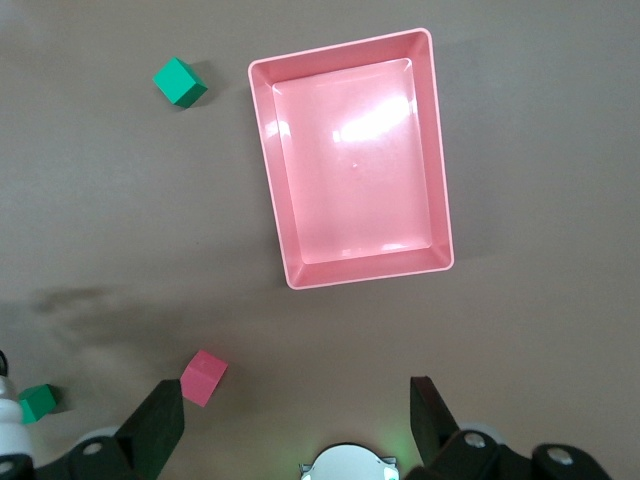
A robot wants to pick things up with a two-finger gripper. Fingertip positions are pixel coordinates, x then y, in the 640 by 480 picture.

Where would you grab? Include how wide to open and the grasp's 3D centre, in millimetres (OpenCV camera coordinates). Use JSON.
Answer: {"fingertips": [[162, 62], [202, 106]], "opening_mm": 90, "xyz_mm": [-217, -244, 598]}

